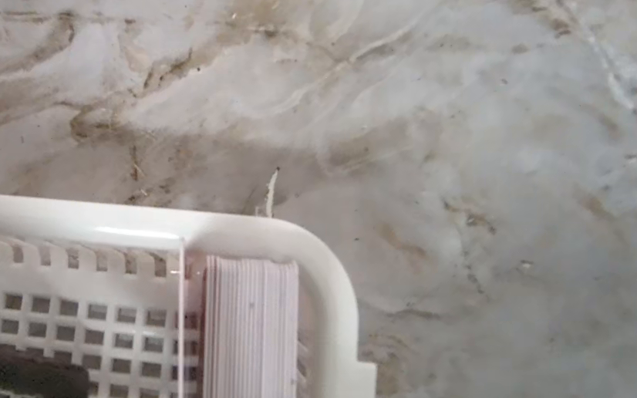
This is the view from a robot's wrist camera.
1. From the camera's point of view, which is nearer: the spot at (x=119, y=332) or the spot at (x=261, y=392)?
The spot at (x=261, y=392).
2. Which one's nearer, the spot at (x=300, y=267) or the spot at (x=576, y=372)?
The spot at (x=300, y=267).
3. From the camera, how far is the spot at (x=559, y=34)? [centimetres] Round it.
Around 18 centimeters.
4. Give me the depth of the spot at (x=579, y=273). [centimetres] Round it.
Around 17 centimeters.
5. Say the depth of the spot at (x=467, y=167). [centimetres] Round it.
Around 17 centimeters.
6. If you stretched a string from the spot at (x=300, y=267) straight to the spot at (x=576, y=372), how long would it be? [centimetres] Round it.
Around 9 centimeters.
